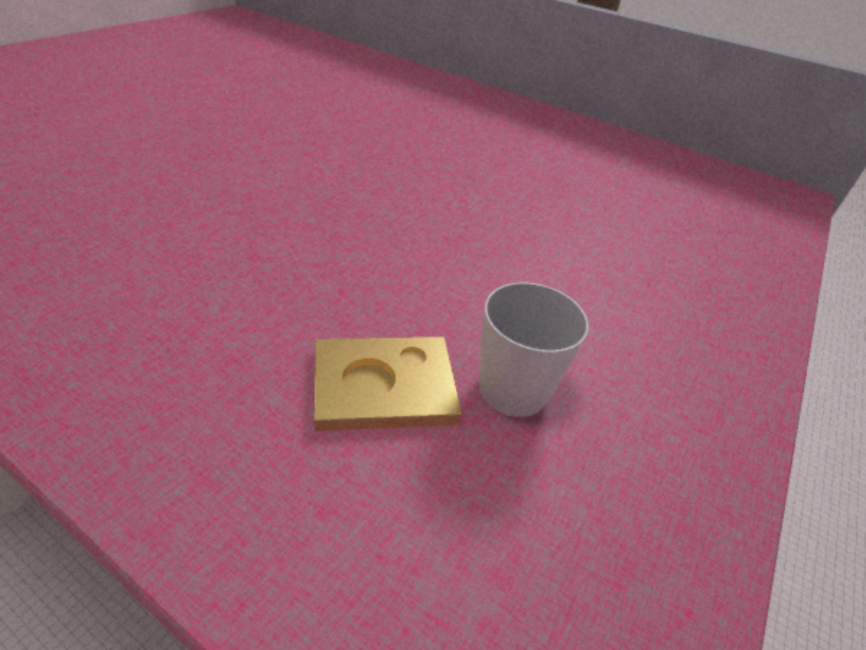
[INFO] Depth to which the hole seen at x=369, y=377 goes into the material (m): 0.007 m
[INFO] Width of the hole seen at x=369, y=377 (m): 0.036 m
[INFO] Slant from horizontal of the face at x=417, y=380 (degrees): 0 degrees
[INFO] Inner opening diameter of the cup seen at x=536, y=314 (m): 0.063 m
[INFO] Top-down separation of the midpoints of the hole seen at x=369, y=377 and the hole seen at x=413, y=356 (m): 0.038 m
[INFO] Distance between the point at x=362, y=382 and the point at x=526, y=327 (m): 0.121 m
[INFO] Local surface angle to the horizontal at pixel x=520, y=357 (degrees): 86 degrees
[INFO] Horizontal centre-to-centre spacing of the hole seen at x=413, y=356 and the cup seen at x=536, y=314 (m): 0.074 m
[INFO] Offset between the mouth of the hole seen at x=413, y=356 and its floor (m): 0.004 m
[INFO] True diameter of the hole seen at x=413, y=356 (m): 0.019 m
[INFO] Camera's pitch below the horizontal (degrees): 42 degrees
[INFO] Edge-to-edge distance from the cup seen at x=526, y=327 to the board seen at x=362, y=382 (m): 0.018 m
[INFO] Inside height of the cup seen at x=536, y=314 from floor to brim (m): 0.067 m
